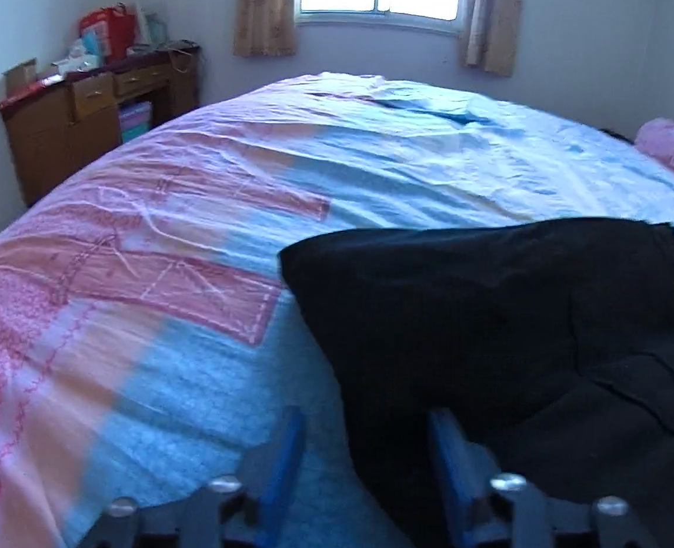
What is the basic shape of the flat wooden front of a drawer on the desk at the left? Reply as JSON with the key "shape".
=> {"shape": "rectangle"}
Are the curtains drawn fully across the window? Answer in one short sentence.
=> No, the curtains are open at the sides of the window.
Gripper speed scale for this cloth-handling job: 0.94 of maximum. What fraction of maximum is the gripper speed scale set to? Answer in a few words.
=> 0.94 of maximum
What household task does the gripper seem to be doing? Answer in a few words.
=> Folding or handling black fabric
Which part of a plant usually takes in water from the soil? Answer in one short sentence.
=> The roots usually take in water from the soil.
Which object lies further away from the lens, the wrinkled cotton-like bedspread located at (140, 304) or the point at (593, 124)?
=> point at (593, 124)
